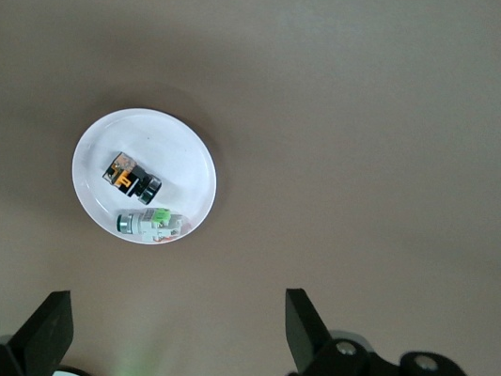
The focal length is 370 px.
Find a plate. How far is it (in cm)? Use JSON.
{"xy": [157, 139], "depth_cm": 45.1}
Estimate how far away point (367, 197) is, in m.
0.457
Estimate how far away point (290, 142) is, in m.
0.441
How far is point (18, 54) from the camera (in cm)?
43.4
